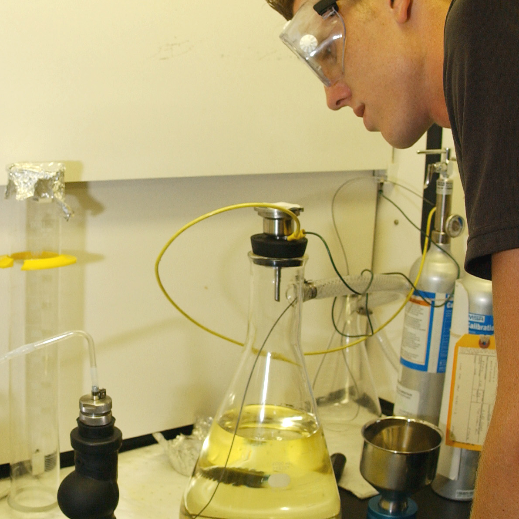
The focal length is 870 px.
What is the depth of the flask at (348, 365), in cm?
148.4
